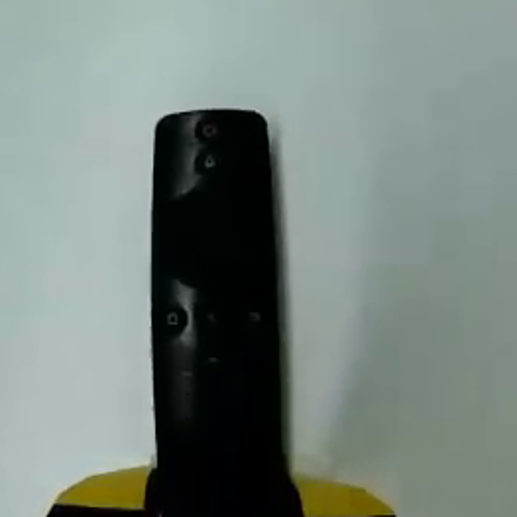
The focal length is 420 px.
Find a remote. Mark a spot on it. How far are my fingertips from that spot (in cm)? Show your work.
Where the fingertips would meet: pixel (221, 424), depth ≈ 12.4 cm
Remote: pixel (213, 331), depth ≈ 11.1 cm
Ahead = object depth - fingertip depth = 11.1 - 12.4 = -1.3 cm
Right of the fingertips ≈ -0.2 cm
Down from the fingertips ≈ -3.2 cm
Distance = √(ahead² + right² + down²) = √((-1.3)² + (-0.2)² + (-3.2)²) = 3.5 cm
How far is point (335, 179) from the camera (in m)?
0.14
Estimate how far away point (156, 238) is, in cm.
11.8
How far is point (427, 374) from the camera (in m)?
0.13
